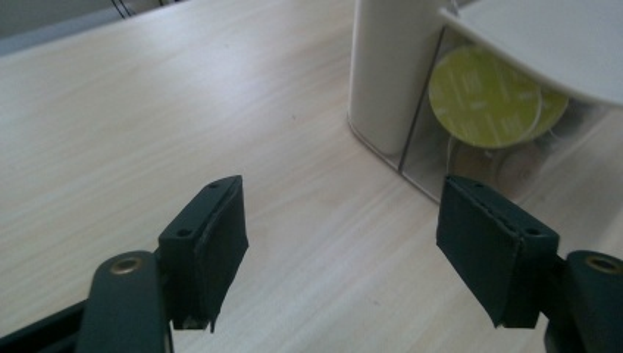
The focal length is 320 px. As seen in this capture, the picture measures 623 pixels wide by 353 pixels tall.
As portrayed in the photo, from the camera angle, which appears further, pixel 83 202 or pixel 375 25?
pixel 83 202

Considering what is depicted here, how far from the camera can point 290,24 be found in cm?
37.6

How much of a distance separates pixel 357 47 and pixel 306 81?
107 mm

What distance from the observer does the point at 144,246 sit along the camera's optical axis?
8.14 inches

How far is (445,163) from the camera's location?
0.22 metres

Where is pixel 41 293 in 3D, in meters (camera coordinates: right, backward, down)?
(-0.161, -0.189, 0.070)

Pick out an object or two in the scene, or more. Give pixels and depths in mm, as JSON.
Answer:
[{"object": "white wall", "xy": [390, 75], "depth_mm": 193}]

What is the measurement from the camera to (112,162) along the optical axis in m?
0.25

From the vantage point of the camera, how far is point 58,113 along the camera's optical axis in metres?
0.28

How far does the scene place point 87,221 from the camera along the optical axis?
0.22m

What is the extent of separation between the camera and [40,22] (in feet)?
3.77

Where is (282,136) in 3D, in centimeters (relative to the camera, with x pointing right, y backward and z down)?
(-2.4, -26.5, -3.4)

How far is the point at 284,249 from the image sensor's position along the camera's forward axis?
206 mm

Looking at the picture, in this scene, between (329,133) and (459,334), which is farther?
(329,133)

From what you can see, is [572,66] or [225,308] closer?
[572,66]

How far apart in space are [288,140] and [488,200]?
0.640 feet

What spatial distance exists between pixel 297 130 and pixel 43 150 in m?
0.21
